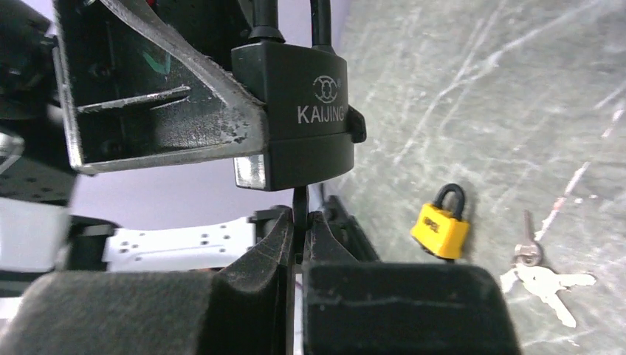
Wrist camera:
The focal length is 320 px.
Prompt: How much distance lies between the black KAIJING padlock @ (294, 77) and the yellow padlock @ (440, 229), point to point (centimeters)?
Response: 23 centimeters

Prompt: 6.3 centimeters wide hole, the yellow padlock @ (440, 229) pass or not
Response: Yes

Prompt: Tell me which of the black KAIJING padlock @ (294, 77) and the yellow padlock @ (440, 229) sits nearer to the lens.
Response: The black KAIJING padlock

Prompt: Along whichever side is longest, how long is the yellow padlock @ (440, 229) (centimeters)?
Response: 6 centimeters

